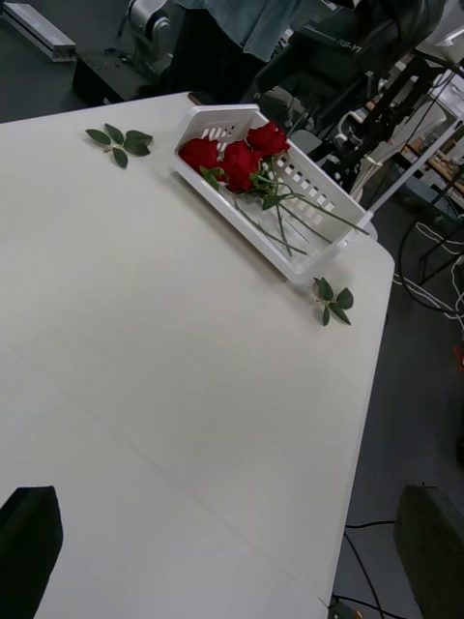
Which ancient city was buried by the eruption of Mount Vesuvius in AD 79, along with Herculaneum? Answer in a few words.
Pompeii
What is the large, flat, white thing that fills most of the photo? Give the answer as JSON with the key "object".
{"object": "table"}
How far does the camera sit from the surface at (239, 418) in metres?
0.479 m.
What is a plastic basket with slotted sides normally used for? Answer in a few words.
Holding or storing small items
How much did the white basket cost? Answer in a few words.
Can't tell from the photo
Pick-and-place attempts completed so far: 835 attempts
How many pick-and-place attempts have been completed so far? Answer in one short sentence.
So far, 835 attempts have been completed.
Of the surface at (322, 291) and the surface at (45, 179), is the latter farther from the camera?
Nope.
